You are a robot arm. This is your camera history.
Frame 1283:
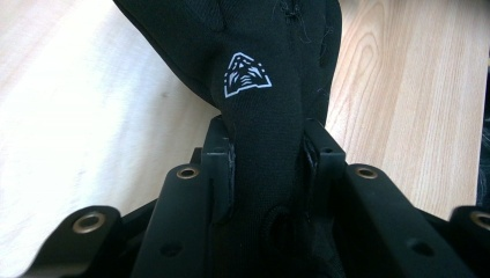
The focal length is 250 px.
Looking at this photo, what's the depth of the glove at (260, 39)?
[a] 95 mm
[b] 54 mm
[a]
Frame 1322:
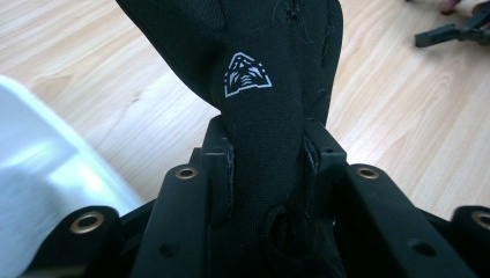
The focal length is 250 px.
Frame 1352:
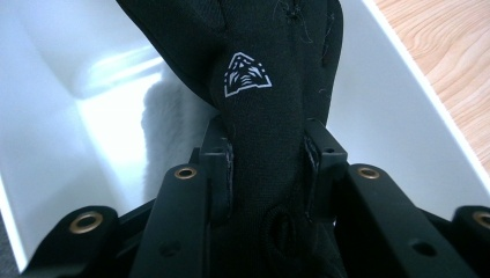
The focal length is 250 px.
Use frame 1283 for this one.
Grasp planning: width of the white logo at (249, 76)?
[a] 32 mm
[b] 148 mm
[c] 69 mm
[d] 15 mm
[d]
